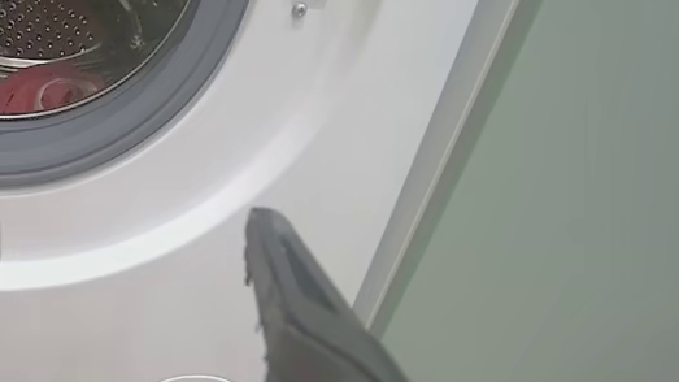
Need depth of pixel x=634, y=77 from the camera. Measure in inches.

19 in

In the actual world, pixel x=634, y=77 is how far from pixel x=48, y=159 in inches?

15 in

Need the farther of pixel x=477, y=208 and pixel x=48, y=159 from the camera.

pixel x=477, y=208

Estimate the distance from the camera to pixel x=105, y=104. Measure in inches.

16 in

